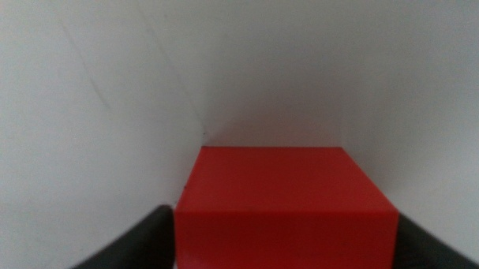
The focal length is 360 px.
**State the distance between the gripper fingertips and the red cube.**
4 cm from the fingertips.

